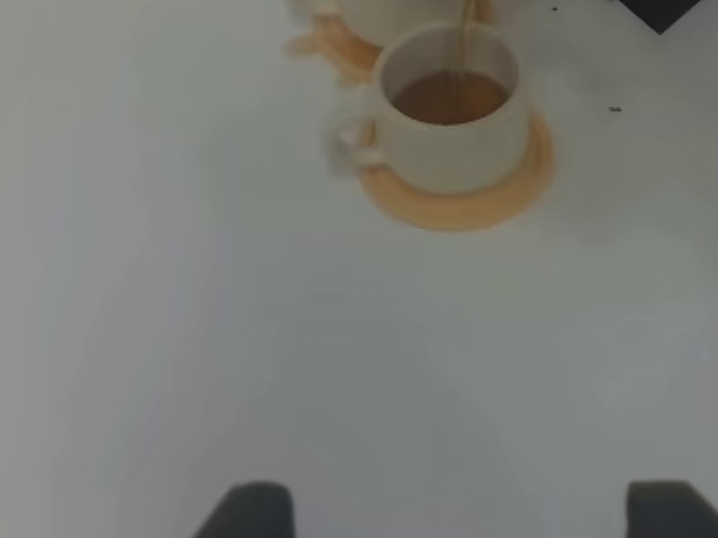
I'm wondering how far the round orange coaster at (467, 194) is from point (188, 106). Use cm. 10.0
